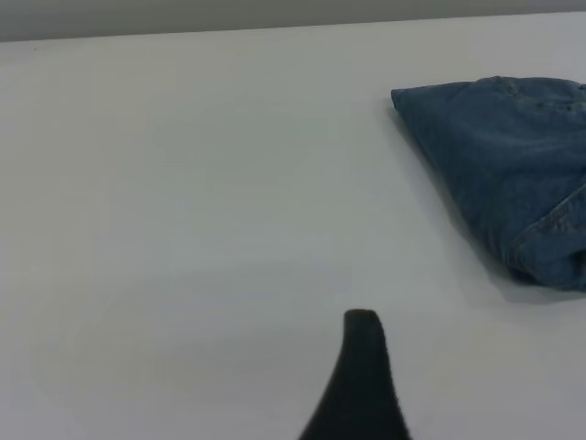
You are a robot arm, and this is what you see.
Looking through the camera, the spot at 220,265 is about 50.2 centimetres away.
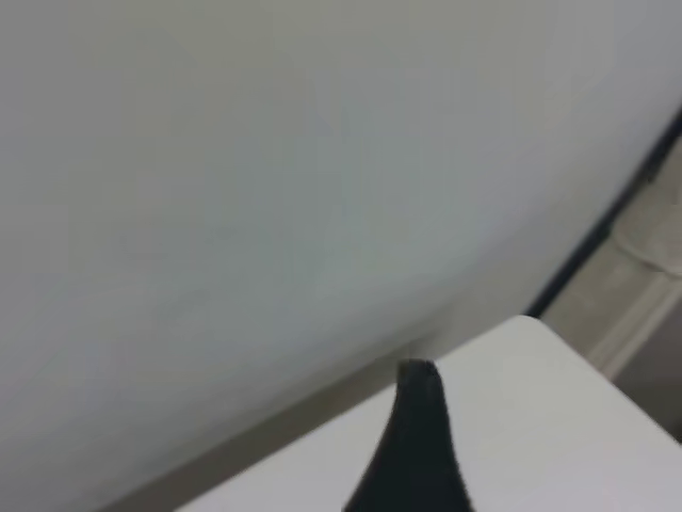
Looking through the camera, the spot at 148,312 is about 39.1 centimetres away.
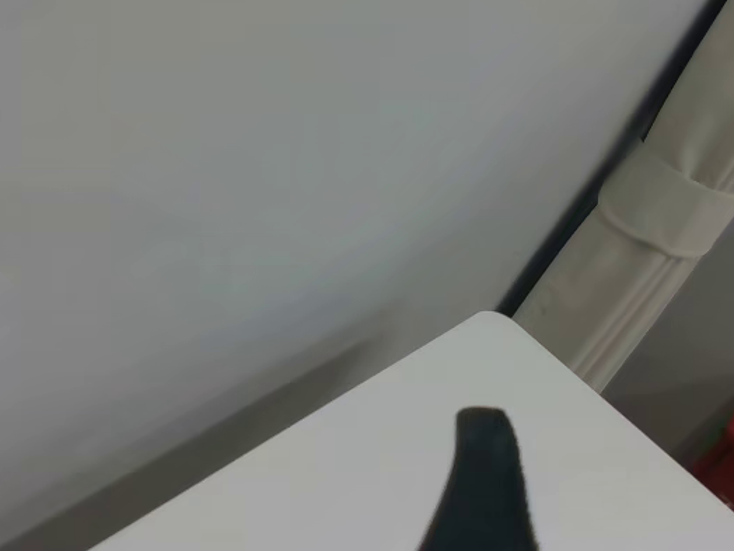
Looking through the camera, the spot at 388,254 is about 68.7 centimetres away.
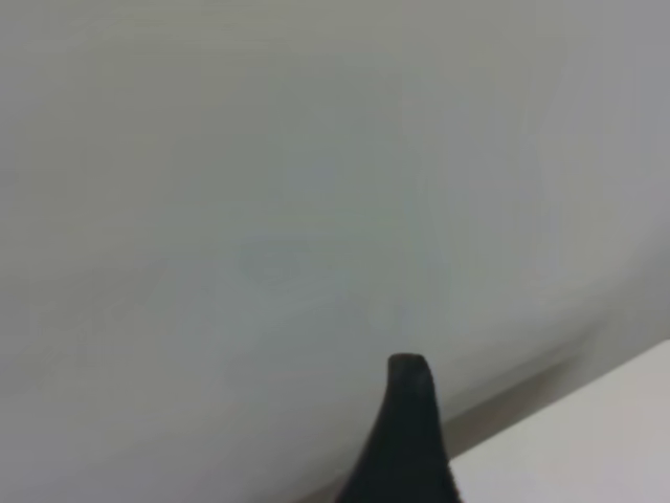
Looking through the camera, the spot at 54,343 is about 30.7 centimetres away.
